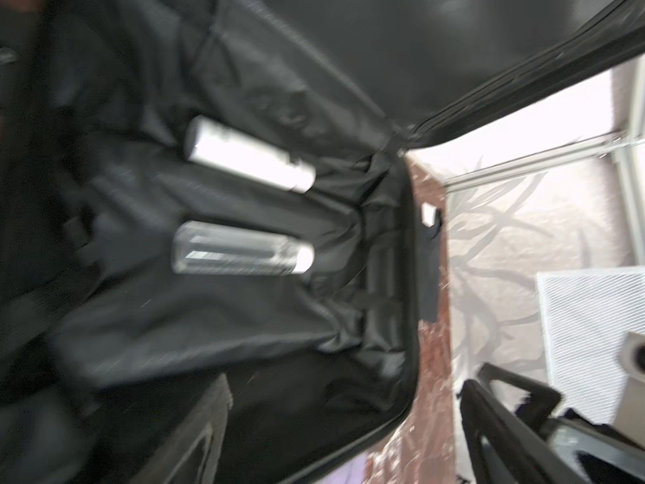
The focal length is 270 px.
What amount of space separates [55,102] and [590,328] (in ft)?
2.67

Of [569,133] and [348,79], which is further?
[569,133]

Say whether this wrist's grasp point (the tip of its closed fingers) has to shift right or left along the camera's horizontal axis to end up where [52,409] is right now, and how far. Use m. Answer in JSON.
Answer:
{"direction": "left", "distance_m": 0.145}

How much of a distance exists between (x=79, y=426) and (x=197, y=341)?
8.4cm

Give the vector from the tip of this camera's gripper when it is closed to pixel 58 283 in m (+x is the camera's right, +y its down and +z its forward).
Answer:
(-0.161, -0.028, 0.078)

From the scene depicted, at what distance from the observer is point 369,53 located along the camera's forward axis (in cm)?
26.4

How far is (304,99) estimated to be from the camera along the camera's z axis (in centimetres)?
27.5

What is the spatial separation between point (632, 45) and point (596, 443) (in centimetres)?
30.7

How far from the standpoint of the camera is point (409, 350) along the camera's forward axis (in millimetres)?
352

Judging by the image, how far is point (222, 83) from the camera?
257 millimetres

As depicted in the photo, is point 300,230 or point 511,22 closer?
point 511,22

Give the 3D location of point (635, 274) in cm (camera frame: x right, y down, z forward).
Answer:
(57.2, 5.6, 45.0)

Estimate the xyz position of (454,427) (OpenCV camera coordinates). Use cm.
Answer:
(31.6, 41.3, 62.2)

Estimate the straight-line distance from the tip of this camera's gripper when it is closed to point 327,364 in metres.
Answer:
0.29

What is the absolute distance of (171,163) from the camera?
0.804 ft

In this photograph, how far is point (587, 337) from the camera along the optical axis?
0.51 m

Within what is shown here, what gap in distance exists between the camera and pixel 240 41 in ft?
0.74

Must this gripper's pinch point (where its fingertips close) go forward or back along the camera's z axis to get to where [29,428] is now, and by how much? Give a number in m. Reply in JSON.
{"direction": "forward", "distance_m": 0.044}

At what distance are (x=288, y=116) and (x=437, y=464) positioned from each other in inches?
26.69

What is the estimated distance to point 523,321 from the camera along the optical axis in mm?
617

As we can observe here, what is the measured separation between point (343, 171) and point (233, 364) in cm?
26.3

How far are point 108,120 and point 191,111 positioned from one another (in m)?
0.08

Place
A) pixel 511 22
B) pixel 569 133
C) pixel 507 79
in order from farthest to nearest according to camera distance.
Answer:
pixel 569 133 > pixel 507 79 > pixel 511 22

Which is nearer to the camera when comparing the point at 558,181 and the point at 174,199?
the point at 174,199

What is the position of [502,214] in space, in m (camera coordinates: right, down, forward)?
(0.481, -0.068, 0.689)

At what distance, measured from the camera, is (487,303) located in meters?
0.68

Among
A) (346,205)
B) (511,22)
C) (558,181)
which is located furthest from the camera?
(558,181)
